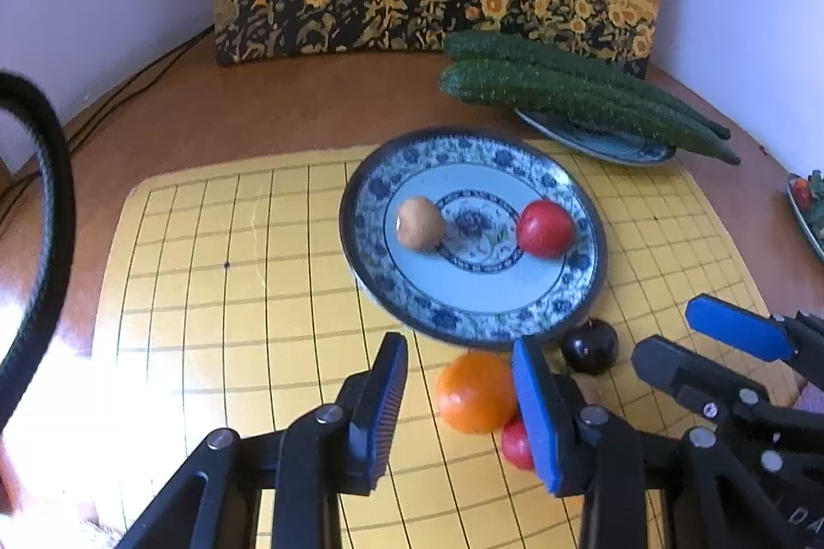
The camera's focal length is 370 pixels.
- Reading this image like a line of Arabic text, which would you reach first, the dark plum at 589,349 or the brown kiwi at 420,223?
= the dark plum
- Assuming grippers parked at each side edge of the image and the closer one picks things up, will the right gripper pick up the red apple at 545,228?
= yes
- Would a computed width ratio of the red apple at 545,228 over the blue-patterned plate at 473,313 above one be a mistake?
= yes
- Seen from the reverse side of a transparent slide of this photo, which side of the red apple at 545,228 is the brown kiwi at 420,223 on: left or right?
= right
